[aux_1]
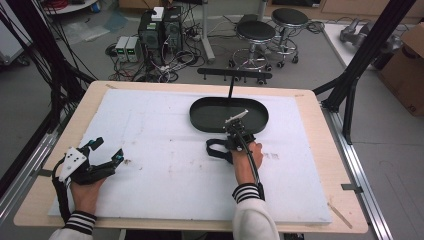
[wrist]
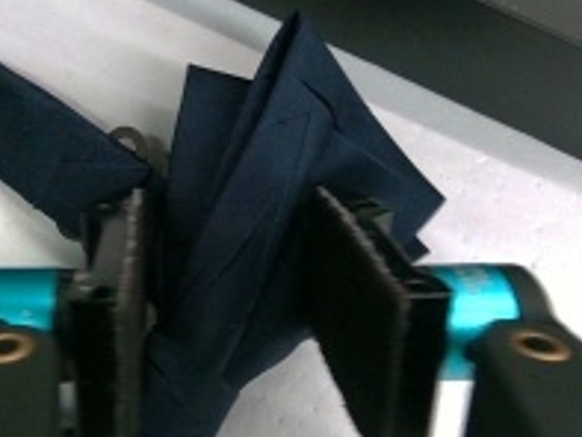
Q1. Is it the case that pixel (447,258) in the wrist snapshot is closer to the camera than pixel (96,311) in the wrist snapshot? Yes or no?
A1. no

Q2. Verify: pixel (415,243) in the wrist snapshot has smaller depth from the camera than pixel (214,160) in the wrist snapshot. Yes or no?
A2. no

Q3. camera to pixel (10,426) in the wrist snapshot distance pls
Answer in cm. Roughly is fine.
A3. about 5 centimeters

